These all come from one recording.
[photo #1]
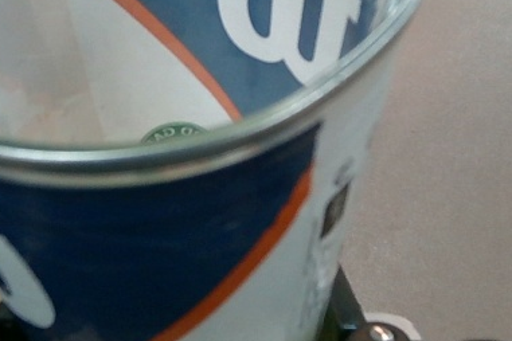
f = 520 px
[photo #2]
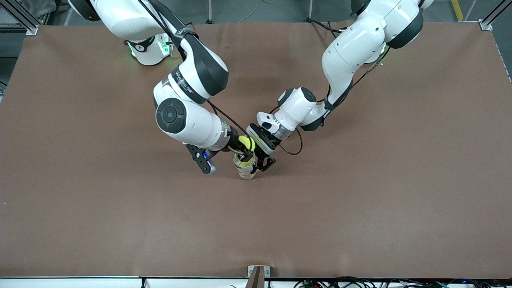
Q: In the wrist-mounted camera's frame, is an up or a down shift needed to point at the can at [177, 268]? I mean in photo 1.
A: Up from the camera's view.
